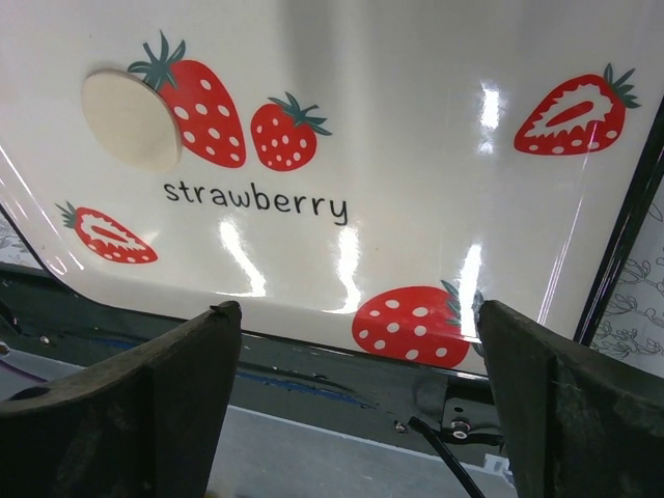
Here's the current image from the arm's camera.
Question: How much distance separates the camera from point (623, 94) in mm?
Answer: ~150 millimetres

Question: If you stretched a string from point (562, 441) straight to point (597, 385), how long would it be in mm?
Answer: ~17 millimetres

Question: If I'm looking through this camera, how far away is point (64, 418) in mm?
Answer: ~65 millimetres

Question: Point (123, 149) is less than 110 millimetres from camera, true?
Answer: no

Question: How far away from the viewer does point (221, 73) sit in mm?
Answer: ~198 millimetres

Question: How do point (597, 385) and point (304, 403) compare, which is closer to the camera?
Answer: point (597, 385)

